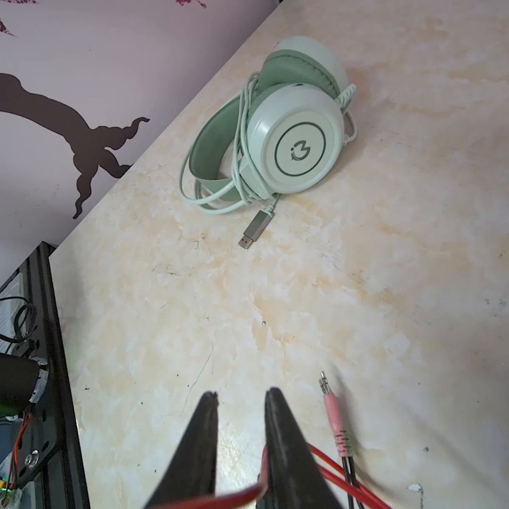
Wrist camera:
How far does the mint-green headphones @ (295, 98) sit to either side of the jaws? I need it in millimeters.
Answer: 52 mm right
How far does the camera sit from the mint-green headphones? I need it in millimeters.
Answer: 250 mm
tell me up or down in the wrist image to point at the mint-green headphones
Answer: up
